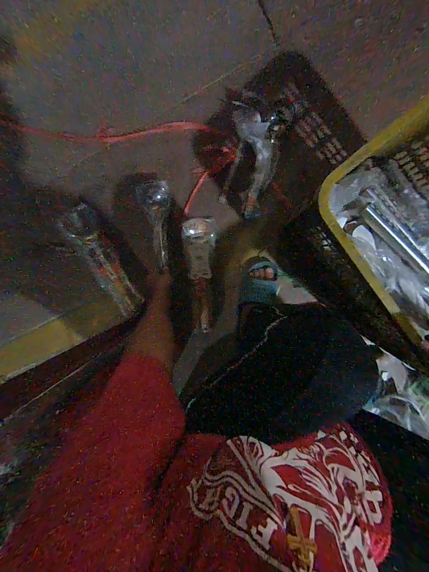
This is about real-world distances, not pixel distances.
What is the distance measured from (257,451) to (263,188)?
0.639 metres

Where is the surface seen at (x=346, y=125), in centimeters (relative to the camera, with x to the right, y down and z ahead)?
(37.8, -46.0, 59.8)

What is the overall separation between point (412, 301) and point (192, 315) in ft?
1.857

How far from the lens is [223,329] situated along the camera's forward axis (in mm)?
674

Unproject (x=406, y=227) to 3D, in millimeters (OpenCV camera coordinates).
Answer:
(448, -137, 488)

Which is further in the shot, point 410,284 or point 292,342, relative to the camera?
point 292,342

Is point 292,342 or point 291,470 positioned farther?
point 292,342

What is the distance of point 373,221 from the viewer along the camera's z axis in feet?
1.562

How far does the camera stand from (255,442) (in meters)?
0.273

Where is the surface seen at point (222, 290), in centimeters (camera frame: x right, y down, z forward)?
(2.6, 1.4, 68.3)

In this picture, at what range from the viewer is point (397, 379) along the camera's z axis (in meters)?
0.723

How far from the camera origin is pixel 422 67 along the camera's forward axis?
1.495 ft

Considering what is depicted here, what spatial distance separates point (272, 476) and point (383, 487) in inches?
8.68

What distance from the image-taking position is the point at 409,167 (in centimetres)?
53.3

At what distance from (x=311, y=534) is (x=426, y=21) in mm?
888

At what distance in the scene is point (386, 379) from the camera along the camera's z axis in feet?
2.337

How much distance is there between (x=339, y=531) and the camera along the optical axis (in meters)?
0.249

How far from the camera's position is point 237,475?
215 mm

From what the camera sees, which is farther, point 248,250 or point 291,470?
point 248,250

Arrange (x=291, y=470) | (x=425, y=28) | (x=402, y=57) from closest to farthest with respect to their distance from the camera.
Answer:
(x=291, y=470) → (x=425, y=28) → (x=402, y=57)

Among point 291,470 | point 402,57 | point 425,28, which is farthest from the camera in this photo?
point 402,57

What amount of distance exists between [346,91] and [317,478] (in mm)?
873

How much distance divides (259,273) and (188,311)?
0.257 meters
